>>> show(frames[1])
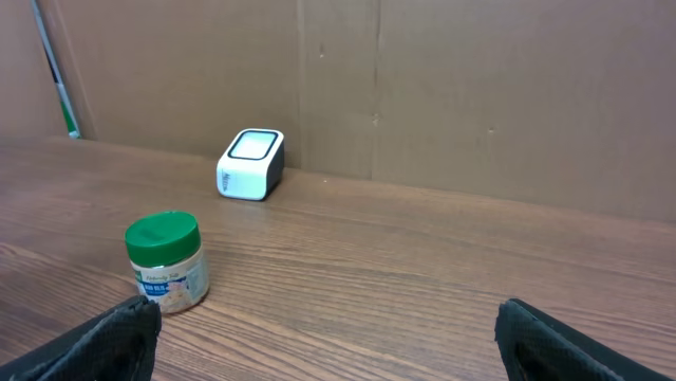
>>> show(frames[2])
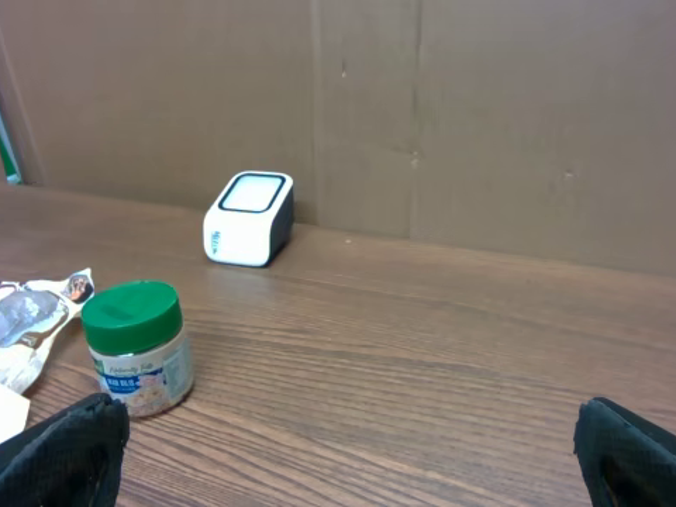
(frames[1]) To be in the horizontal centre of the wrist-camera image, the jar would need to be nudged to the right.
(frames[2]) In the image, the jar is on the left.
